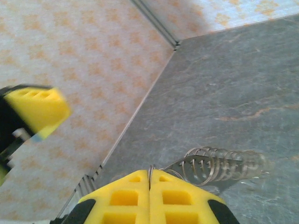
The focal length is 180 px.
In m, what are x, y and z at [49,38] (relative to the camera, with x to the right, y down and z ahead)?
(-0.351, -0.251, 0.625)

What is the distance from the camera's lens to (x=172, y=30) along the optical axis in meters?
0.814

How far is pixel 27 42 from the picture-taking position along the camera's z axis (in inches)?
23.49

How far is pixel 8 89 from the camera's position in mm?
185

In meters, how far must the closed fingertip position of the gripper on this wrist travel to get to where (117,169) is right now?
0.580

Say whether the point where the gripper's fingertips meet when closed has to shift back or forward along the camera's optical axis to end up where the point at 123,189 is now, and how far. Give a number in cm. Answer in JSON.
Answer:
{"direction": "back", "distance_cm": 2.2}

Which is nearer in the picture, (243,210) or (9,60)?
(243,210)

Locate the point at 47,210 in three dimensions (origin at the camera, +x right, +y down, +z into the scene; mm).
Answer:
(-424, 409, 741)

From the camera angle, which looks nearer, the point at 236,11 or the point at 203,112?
the point at 203,112

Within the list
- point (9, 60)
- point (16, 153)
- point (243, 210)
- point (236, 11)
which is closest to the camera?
point (243, 210)

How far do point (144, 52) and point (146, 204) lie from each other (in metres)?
0.811

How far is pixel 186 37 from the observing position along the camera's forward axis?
801 millimetres

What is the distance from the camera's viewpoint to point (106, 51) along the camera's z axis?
2.403 ft

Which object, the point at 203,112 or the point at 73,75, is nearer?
the point at 203,112

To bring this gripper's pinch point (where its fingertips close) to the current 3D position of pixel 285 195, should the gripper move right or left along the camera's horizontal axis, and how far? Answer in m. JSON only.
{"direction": "right", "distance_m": 0.210}

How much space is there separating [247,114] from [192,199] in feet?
1.275

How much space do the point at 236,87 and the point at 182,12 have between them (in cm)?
39.2

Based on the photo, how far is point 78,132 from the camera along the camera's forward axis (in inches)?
29.08

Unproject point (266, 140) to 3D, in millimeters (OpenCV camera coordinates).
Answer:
(218, 58, 345)

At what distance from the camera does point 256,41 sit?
492 mm

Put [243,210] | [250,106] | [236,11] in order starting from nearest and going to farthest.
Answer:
[243,210] < [250,106] < [236,11]

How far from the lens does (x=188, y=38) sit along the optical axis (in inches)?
30.46

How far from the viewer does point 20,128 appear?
0.183 metres

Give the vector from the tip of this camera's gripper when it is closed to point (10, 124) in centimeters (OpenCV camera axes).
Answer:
(-14.2, -2.1, 8.8)

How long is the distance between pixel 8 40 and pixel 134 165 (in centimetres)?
56.3

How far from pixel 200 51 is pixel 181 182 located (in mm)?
645

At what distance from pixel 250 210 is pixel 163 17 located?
0.745 metres
